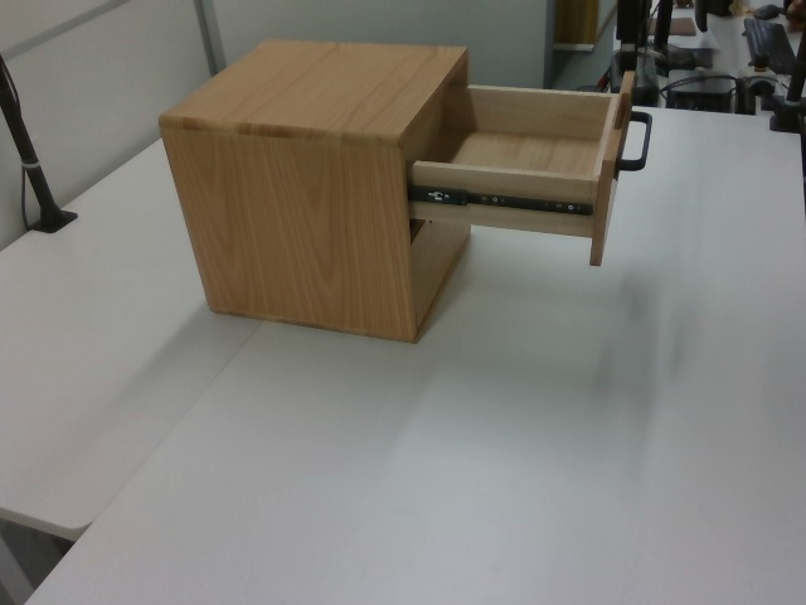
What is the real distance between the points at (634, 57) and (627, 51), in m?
0.014
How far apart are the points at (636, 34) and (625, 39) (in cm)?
1.5
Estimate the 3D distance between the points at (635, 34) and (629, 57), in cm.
4.0
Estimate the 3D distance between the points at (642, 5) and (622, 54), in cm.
6.3
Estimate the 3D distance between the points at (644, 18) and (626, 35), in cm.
3.9
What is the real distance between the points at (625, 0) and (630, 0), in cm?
0.7
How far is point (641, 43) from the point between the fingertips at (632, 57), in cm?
4.4
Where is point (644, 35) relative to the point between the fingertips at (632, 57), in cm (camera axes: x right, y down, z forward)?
2.2, -3.6, 2.0
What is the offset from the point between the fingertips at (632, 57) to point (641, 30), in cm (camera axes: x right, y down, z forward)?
1.8, -4.3, 1.8
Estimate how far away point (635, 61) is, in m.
1.009
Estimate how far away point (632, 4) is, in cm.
95.2
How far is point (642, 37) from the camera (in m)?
1.078
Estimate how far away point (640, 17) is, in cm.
98.5
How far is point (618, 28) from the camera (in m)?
0.971
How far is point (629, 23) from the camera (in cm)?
99.5
